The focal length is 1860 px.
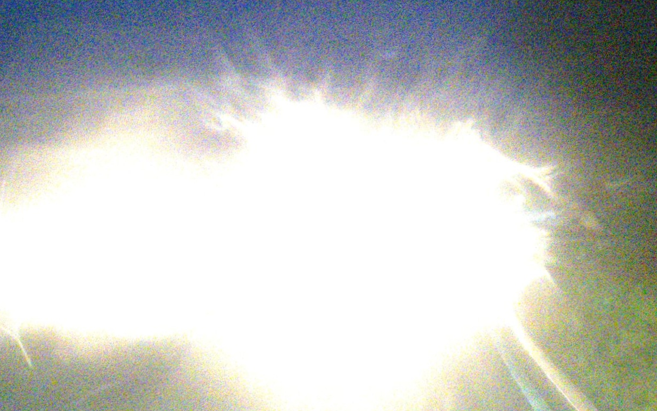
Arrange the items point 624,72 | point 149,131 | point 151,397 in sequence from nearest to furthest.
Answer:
point 151,397, point 624,72, point 149,131

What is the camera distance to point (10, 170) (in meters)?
25.5

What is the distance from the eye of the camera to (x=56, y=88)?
83.4 ft

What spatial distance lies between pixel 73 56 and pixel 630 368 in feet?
40.3

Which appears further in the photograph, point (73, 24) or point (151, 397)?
point (73, 24)

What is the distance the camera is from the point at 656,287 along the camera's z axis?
2124 cm

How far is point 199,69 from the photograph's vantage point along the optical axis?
5296 centimetres

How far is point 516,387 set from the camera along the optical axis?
1607 centimetres

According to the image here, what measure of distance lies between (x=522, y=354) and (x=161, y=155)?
3437 cm

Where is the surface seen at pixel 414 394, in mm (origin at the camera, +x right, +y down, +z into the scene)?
(703, 1536, 15166)

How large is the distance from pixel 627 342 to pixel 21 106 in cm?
1079

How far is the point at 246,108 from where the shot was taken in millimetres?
53067

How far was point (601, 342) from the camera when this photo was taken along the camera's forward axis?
17974 millimetres

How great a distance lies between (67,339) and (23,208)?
6.22ft

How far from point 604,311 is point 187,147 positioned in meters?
32.0

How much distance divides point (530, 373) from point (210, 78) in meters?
36.4

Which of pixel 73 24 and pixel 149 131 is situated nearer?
pixel 73 24

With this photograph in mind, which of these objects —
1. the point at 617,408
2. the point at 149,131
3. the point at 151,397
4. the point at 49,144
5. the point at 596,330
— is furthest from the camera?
the point at 149,131

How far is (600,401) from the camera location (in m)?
13.2

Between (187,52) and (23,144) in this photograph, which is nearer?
(23,144)

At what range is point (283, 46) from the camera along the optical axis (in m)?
53.1

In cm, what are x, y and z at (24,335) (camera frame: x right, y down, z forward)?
(-414, 176, 2542)

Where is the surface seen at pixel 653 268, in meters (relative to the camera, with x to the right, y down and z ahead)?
(4.05, 0.78, 23.01)
